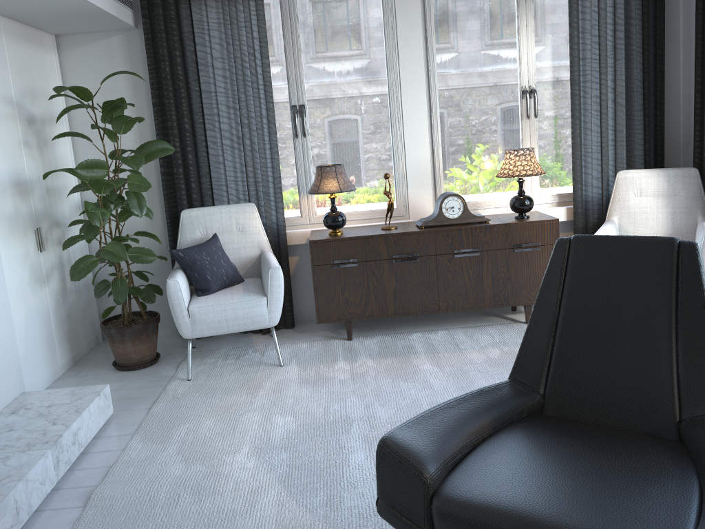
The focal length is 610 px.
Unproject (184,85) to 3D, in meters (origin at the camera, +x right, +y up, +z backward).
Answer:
(-0.98, 0.90, -3.57)

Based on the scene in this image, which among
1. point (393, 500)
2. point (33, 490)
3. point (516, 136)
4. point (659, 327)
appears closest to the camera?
point (393, 500)

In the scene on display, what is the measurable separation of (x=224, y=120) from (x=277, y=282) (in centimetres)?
109

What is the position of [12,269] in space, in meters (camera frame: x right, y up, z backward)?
(-1.63, -0.14, -2.93)

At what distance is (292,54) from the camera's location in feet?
12.0

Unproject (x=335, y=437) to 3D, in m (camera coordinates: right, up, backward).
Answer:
(-0.07, -0.77, -2.37)

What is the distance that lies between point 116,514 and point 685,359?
1.77 metres

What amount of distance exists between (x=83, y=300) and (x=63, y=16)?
162 cm

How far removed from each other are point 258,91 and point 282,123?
0.26m

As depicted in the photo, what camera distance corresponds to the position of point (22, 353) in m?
2.95

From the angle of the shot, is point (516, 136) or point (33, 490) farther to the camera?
point (516, 136)

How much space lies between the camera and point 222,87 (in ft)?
11.7

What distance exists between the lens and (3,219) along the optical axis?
2883 millimetres

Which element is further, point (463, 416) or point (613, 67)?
point (613, 67)

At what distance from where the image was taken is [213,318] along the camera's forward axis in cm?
308

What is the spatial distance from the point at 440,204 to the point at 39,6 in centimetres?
226

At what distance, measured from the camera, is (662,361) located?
1.56 meters

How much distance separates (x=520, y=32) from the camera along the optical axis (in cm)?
370

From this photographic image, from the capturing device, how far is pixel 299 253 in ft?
12.7

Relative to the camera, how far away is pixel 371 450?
7.41 ft

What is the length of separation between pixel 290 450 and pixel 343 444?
0.66ft

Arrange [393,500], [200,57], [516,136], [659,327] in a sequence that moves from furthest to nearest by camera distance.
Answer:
[516,136]
[200,57]
[659,327]
[393,500]

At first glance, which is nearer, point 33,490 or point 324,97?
point 33,490
